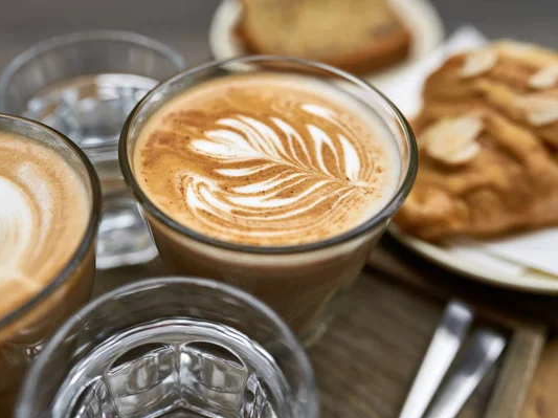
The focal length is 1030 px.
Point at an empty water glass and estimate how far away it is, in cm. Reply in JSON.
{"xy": [92, 114], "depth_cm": 42.4}
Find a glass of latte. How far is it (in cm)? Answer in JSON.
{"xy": [268, 176], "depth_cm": 30.9}
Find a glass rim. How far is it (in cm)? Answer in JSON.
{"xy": [290, 248], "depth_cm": 27.5}
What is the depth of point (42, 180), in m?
0.300
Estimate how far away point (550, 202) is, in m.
0.382
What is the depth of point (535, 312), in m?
0.357
